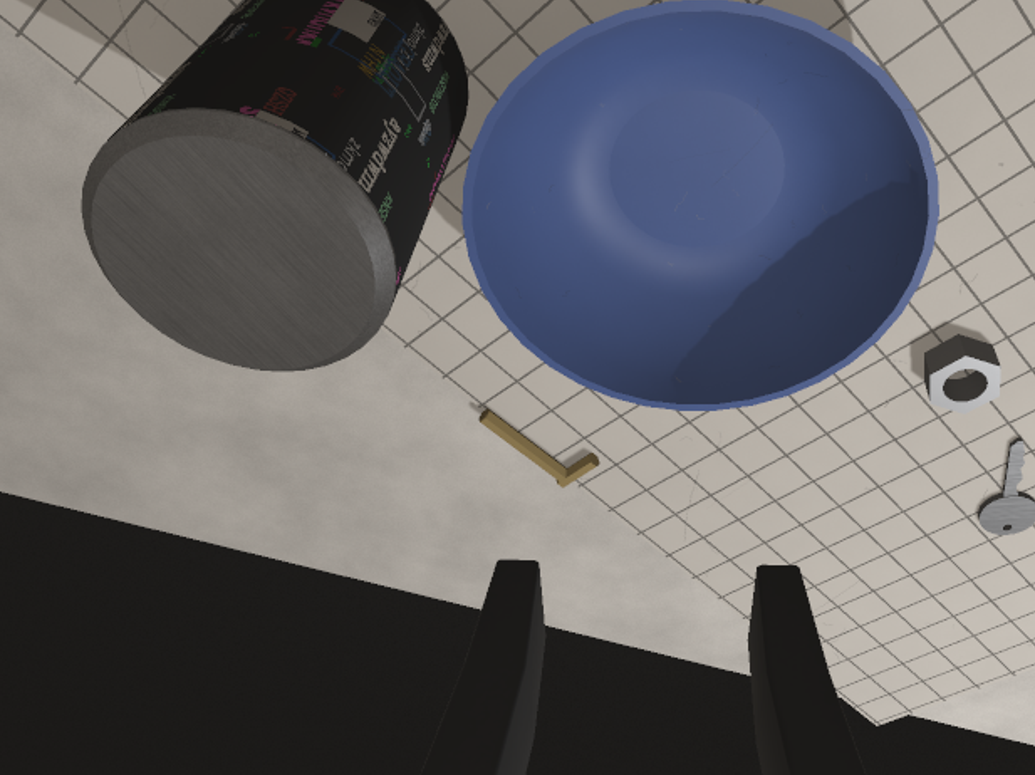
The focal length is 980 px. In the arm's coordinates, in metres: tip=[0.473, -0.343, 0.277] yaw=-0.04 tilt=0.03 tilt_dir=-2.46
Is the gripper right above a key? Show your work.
Key: pixel (1012, 502)
Going straight down, the gripper lands at: (670, 49)
Gap right in the image ≈ 0.153 m
Gap up in the image ≈ -0.202 m
Image right, in the arm's axes = (cos(yaw), sin(yaw)) = (cos(-0.04), sin(-0.04)) = (0.999, -0.040)
Image up, in the arm's axes = (-sin(yaw), cos(yaw)) = (0.040, 0.999)
Move = gap right × image right + gap up × image up = 0.153 × (0.999, -0.040) + (-0.202) × (0.040, 0.999) = (0.145, -0.208) m
Target = tip + move = (0.473, -0.343) + (0.145, -0.208) = (0.618, -0.551) m
Distance to move = √(0.145² + (-0.208)²) = 0.254 m
Lined up (within 0.02 m)? 0.254 ≥ 0.02, so no
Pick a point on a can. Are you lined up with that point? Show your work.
Can: pixel (282, 171)
Going straight down, the gripper lands at: (670, 49)
Gap right in the image ≈ -0.084 m
Gap up in the image ≈ 0.011 m, ignoring height (the point only appears below the landing spot because of the viewpoint)
Image right, in the arm's axes = (cos(yaw), sin(yaw)) = (cos(-0.04), sin(-0.04)) = (0.999, -0.040)
Image up, in the arm's axes = (-sin(yaw), cos(yaw)) = (0.040, 0.999)
Move = gap right × image right + gap up × image up = -0.084 × (0.999, -0.040) + 0.011 × (0.040, 0.999) = (-0.083, 0.014) m
Target = tip + move = (0.473, -0.343) + (-0.083, 0.014) = (0.390, -0.329) m
Distance to move = √((-0.083)² + 0.014²) = 0.084 m
Lined up (within 0.02 m)? 0.084 ≥ 0.02, so no
